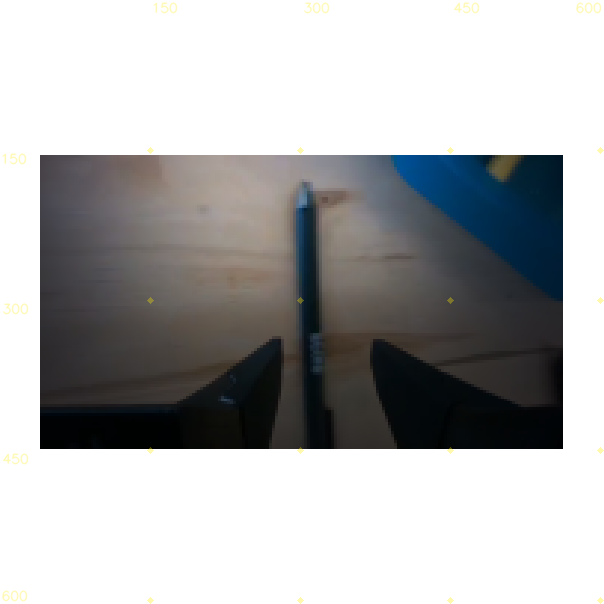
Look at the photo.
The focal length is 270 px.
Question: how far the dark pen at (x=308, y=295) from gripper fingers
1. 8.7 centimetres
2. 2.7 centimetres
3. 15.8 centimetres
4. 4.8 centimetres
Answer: 2

